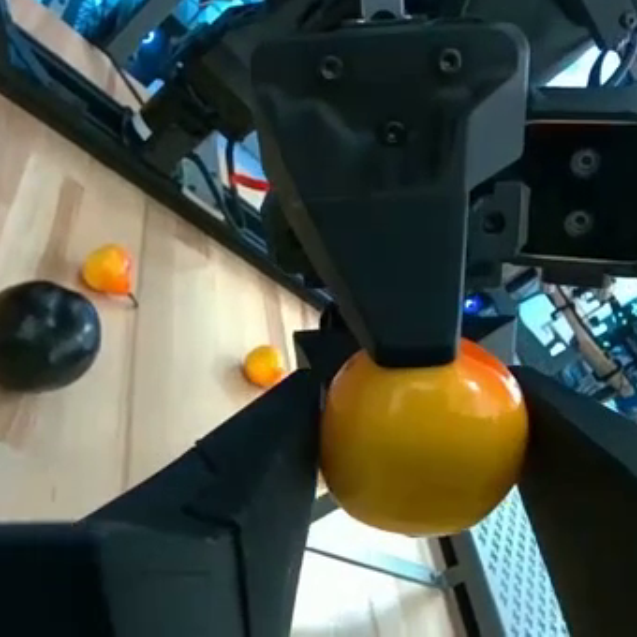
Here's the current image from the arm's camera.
1. Rebuilding this photo as paper cutout layers, should the orange ball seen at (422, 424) be placed behind the dark round fruit seen at (36, 330)?
1) yes
2) no
2
2. Two boxes are each made to snugly fit one item, the orange ball or the dark round fruit seen at (36, 330). Which box is made for the dark round fruit seen at (36, 330), the bigger box or the smaller box?
1) the bigger box
2) the smaller box
1
3. A curtain drawn across the picture starting from the left side would cover which first, the dark round fruit seen at (36, 330) or the orange ball?
1) the orange ball
2) the dark round fruit
2
4. Which is horizontally closer to the image's left edge, the orange ball or the dark round fruit seen at (36, 330)?
1) the orange ball
2) the dark round fruit
2
5. If the length of the orange ball is found by multiplying the length of the dark round fruit seen at (36, 330) by some factor, would a factor smaller than 1 be wrong?
1) no
2) yes
1
